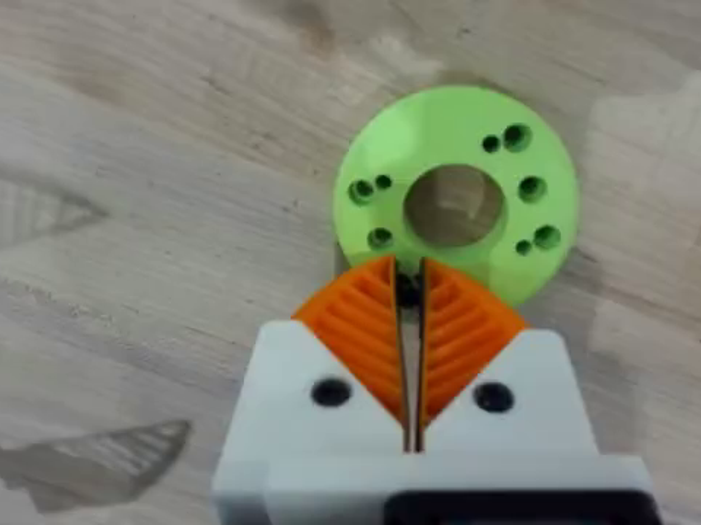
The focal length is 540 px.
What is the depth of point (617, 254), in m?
0.22
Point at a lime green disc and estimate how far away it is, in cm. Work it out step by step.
Pixel: (456, 124)
Opposite edges: (344, 158), (577, 216)
Size in pixels = √((577 - 344)² + (216 - 158)²) = 240 px
Real size ≈ 8.6 cm
Depth = focal length × real size / size in pixels = 540 × 8.6 / 240 = 19.4 cm
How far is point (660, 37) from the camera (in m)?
0.19
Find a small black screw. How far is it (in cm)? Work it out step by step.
Pixel: (332, 388)
Opposite edges: (311, 393), (351, 393)
Size in pixels = 351 - 311 = 40 px
Real size ≈ 1.1 cm
Depth = focal length × real size / size in pixels = 540 × 1.1 / 40 = 14.8 cm
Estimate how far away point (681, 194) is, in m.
0.21
